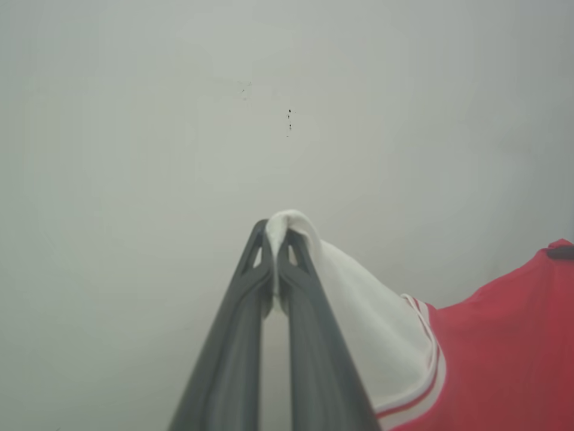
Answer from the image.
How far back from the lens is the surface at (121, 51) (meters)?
0.418 meters
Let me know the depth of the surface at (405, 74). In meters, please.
0.611 meters
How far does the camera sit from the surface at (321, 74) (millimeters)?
539 millimeters
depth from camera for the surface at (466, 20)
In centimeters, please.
66.7 centimeters
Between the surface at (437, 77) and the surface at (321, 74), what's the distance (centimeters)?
30.0 centimeters
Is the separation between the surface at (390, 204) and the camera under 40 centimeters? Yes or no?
no
